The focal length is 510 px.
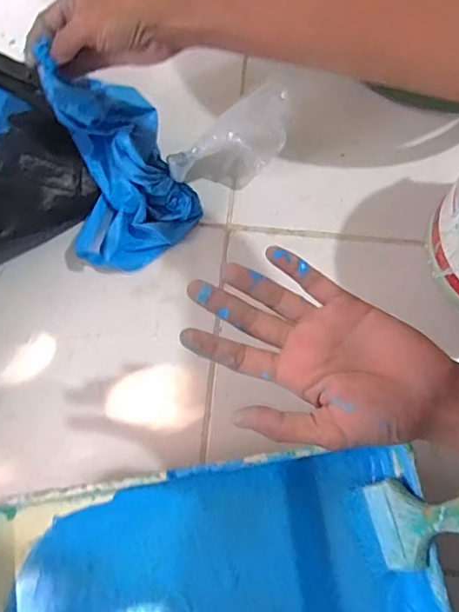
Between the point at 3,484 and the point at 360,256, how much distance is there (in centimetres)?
41.8

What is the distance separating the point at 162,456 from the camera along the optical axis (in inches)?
19.30

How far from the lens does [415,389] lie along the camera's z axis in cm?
28.7

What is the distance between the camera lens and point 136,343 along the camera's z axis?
20.50 inches

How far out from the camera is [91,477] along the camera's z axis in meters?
0.485

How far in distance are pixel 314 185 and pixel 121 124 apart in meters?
0.216

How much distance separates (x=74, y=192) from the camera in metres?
0.523

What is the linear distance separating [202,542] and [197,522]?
0.056ft

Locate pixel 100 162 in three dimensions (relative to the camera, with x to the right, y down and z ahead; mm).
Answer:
(-129, -147, 528)

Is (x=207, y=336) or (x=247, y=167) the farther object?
(x=247, y=167)

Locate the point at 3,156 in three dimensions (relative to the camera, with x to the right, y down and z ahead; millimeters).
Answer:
(-207, -139, 488)

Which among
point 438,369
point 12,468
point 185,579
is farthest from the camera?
point 12,468

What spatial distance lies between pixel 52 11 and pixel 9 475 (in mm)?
405

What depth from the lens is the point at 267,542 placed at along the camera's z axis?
0.455 meters

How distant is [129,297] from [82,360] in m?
0.077

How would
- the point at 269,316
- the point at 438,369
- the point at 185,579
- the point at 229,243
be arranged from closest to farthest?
the point at 438,369, the point at 269,316, the point at 185,579, the point at 229,243

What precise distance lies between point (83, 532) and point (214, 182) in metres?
0.366

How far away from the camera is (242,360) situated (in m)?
0.319

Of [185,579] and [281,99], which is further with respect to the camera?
[281,99]

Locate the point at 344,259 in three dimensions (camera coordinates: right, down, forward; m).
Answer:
(0.127, -0.052, 0.551)

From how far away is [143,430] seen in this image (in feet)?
1.633

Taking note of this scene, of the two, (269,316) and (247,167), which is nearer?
(269,316)

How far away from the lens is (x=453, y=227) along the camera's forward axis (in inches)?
18.49
